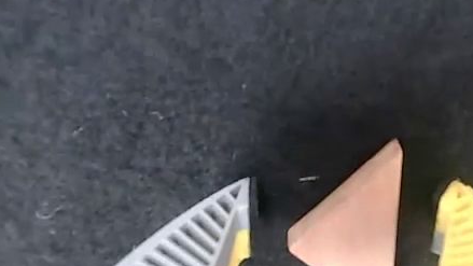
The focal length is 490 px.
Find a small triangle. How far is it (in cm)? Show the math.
Location: (353, 233)
Edges: (294, 224), (396, 231)
Apparent span = √((396 − 294)² + (231 − 224)²) = 102 px
Actual span ≈ 2.6 cm
Depth = focal length × actual span / apparent span = 490 × 2.6 / 102 = 12.5 cm
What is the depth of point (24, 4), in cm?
10.3
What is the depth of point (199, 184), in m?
0.123
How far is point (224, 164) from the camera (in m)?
0.120
